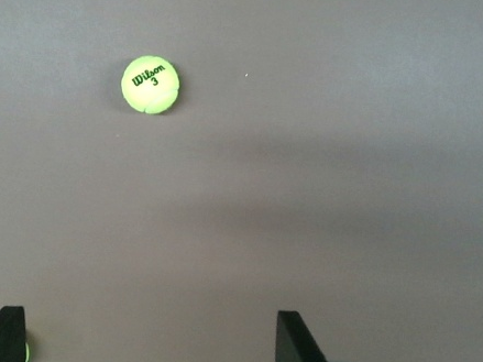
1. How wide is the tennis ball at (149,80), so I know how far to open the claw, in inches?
2.6 inches
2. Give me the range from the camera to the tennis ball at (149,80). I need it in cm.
48.7 centimetres
